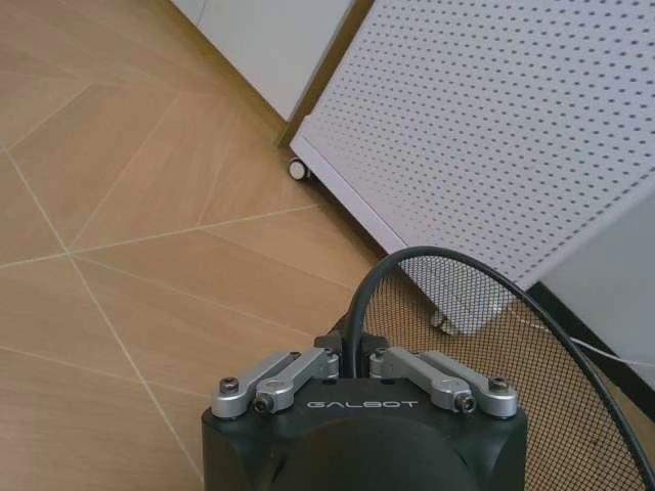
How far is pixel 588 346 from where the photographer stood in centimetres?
105.7

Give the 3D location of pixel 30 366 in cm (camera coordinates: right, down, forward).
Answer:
(-29.6, 11.5, 39.6)

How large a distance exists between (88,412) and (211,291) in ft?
0.73

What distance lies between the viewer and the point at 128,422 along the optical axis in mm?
408

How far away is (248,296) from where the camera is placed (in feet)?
2.01

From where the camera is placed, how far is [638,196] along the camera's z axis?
0.56 meters

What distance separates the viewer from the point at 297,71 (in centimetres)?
87.9

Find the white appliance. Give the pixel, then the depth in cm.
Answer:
(490, 133), 64.1 cm

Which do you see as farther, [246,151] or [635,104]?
[246,151]

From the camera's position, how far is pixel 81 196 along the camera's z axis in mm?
571

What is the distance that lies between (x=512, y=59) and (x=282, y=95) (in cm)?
49.9

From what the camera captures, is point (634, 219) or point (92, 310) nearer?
point (92, 310)

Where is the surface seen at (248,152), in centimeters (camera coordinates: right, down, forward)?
(-17.8, -21.7, 89.4)

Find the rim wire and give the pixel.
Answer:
[409,257]

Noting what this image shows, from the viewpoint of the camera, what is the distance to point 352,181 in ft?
2.67

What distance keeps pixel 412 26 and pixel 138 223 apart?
0.55m

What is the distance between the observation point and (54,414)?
0.38 metres

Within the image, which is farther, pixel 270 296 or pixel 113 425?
pixel 270 296

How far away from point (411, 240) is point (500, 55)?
33.8 centimetres
